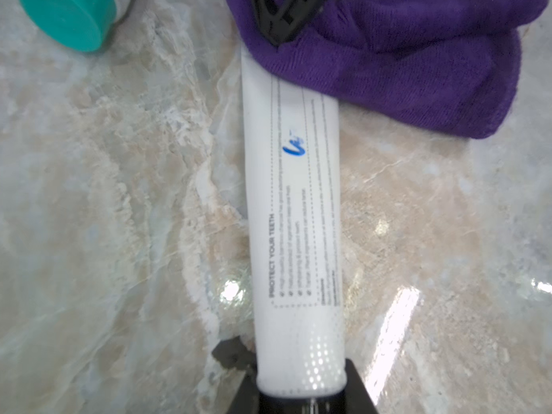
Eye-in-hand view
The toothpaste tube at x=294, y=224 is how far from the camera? about 0.095 metres
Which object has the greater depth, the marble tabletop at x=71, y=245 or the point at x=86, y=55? the point at x=86, y=55
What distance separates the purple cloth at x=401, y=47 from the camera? about 0.122 metres
